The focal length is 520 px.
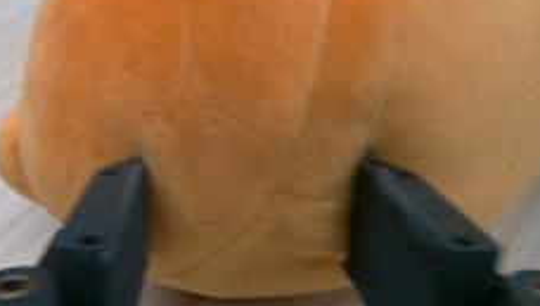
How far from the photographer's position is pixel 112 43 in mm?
99

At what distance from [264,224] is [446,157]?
0.119 feet

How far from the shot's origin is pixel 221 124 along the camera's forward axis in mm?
105

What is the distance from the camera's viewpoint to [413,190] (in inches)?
3.45

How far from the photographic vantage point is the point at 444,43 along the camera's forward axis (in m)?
0.108

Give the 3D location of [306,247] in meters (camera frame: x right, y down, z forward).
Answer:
(0.007, 0.018, 0.101)

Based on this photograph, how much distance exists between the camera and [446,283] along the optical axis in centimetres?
7.3

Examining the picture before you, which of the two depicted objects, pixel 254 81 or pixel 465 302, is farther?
pixel 254 81

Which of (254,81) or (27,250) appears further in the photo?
(27,250)

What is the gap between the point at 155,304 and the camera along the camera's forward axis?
14.8cm

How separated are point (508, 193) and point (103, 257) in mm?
89

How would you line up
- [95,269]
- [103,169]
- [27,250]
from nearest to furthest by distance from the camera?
[95,269]
[103,169]
[27,250]

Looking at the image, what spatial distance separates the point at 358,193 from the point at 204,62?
0.128 ft

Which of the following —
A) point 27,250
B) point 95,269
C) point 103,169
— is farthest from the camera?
point 27,250

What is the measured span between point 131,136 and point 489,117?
0.068 metres

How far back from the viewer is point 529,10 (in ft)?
0.390

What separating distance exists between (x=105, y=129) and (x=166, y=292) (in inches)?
2.88

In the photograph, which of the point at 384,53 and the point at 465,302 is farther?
the point at 384,53

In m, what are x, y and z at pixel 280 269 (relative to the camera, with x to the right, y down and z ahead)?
(0.002, 0.024, 0.106)

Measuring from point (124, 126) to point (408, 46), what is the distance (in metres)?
0.057

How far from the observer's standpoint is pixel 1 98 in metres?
0.226

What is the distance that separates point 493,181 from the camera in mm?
109

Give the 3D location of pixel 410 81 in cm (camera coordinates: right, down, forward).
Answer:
(2.8, -1.4, 10.7)
